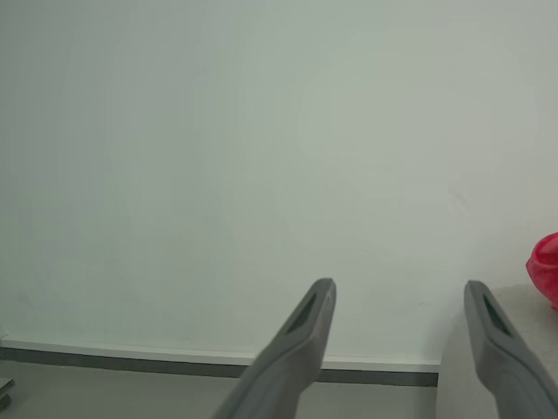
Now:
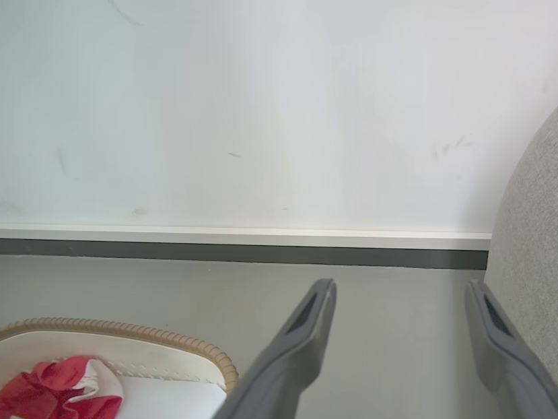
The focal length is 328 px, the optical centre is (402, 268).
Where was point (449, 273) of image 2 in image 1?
[413, 389]
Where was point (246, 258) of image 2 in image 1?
hidden
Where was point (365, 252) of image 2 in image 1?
[350, 374]
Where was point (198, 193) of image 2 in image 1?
[233, 333]
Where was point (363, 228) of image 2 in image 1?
[350, 356]
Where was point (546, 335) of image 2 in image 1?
out of view
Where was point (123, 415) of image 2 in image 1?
out of view
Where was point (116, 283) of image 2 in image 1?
[157, 400]
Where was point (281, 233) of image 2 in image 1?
hidden
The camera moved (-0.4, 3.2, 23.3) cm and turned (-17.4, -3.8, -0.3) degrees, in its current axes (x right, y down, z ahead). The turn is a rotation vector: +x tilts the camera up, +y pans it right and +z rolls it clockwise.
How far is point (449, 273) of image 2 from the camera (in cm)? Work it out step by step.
In image 1: (413, 389)
Lens distortion: small
Corrected for the turn = (413, 389) rotated by (17.4, 3.8, 0.3) degrees = (433, 285)
Shift in x = 433 - 449 = -16 px
Pixels from centre = 433 - 402 = 31 px
Depth = (focal length · move right - pixels from centre · move ahead) / shift = (328 · (-0.4) - 31 · 23.3) / (-16) = (-131.2 - 722.3) / (-16) = -853.5 / (-16) = 53.3 cm
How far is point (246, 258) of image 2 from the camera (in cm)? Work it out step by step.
In image 1: hidden, so can't triangulate
Depth by eye ≈ 55.3 cm
